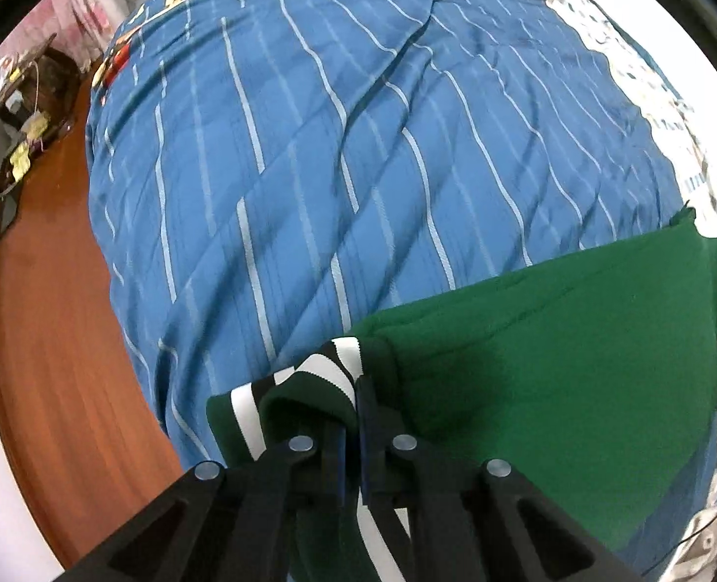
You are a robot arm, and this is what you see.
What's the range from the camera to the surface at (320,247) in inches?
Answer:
About 6.2 inches
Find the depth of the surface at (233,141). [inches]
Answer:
About 6.5 inches
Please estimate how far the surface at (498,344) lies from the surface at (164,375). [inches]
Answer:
About 7.4 inches
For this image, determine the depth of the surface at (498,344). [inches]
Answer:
About 5.7 inches
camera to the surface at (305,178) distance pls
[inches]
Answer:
About 6.4 inches
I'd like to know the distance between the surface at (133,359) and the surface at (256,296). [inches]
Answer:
About 3.8 inches
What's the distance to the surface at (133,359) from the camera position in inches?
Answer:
About 5.8 inches
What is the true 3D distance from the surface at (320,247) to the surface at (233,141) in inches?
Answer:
About 3.7 inches
